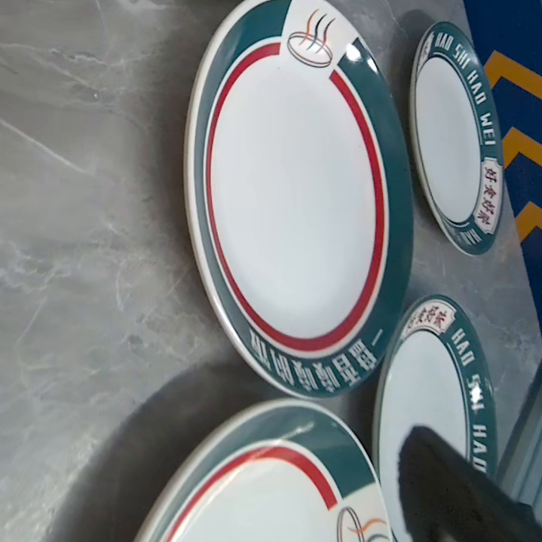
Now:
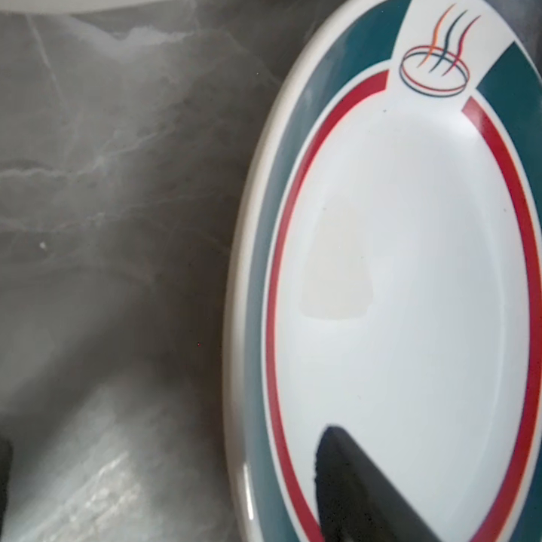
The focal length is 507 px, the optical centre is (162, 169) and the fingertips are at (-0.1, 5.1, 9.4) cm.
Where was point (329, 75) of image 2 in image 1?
[241, 35]
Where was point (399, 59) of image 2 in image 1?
[286, 37]
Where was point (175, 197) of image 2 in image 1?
[159, 89]
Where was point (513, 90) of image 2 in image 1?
[361, 71]
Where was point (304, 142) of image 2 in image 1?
[228, 69]
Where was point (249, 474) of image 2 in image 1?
[200, 241]
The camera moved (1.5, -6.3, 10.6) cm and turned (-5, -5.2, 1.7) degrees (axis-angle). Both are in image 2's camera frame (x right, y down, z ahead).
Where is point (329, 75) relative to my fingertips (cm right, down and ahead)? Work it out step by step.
In image 1: (241, 35)
Lens distortion: small, but non-square pixels can throw off triangulation
Depth ≈ 13.6 cm
Right of the camera = (x − centre x) × depth / focal length = (329 − 162) × 13.6 / 507 = 4.5 cm
Down from the camera = (y − centre y) × depth / focal length = (75 − 169) × 13.6 / 507 = -2.5 cm
Offset = (right, down, depth) − fingertips = (4.5, -2.5, 13.6) − (-0.1, 5.1, 9.4) = (4.6, -7.6, 4.2) cm
If I closed now, would that point be between the fingertips? no
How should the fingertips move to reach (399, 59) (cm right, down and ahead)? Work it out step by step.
In image 1: (286, 37)
Lens distortion: small, but non-square pixels can throw off triangulation
Depth ≈ 16.8 cm
Right of the camera ≈ 7.9 cm
Down from the camera ≈ -3.4 cm
Offset = (right, down, depth) − fingertips = (7.9, -3.4, 16.8) − (-0.1, 5.1, 9.4) = (8.0, -8.5, 7.4) cm
If I closed now, would that point be between the fingertips? no
